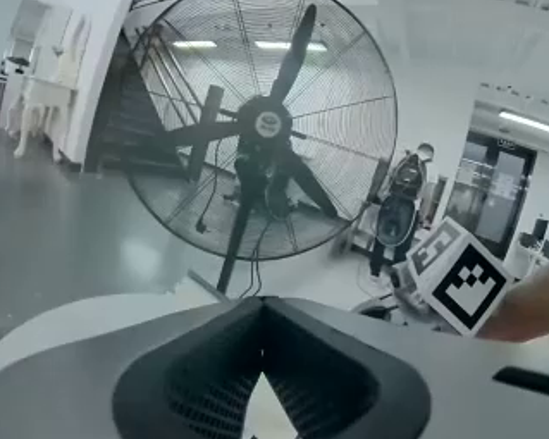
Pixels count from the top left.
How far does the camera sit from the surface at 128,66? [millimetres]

511 mm

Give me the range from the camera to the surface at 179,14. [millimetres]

481 mm

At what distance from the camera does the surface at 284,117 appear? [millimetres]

614 mm

